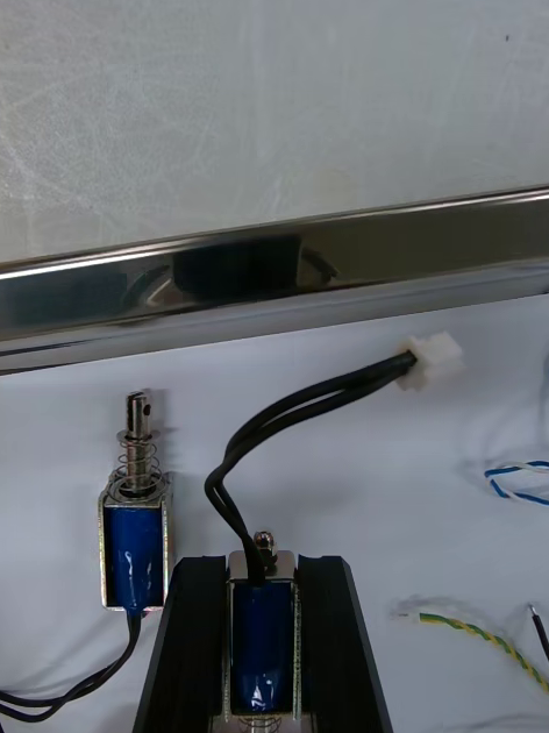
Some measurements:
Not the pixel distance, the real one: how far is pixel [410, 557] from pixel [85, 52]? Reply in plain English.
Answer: Between pixel [410, 557] and pixel [85, 52], the distance is 14.3 cm.
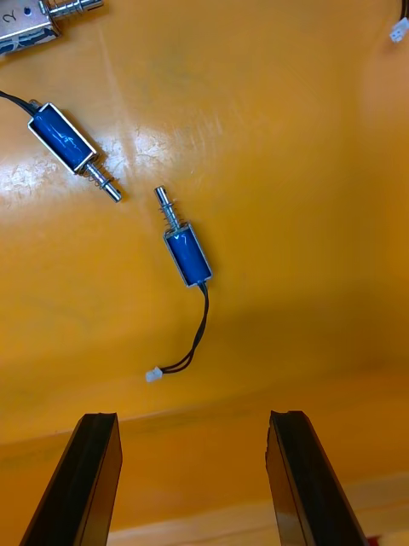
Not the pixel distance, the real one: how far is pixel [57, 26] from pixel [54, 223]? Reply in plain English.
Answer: Between pixel [57, 26] and pixel [54, 223], the distance is 8.9 cm.
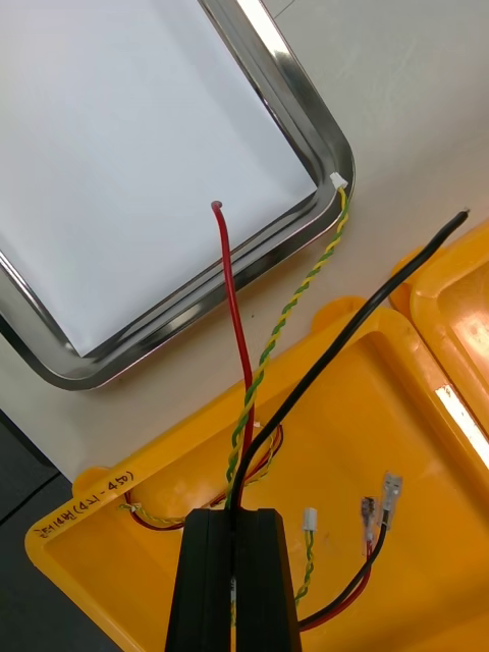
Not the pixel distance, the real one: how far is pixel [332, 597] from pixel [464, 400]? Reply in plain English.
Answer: Between pixel [332, 597] and pixel [464, 400], the distance is 24.1 cm.
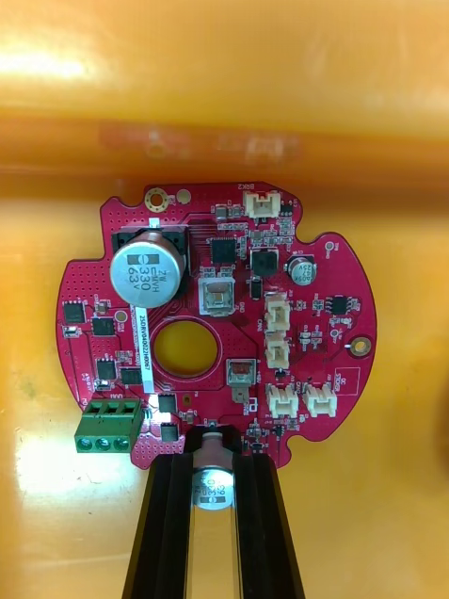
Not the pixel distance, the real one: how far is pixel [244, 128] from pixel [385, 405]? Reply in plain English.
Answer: Between pixel [244, 128] and pixel [385, 405], the distance is 10.5 cm.
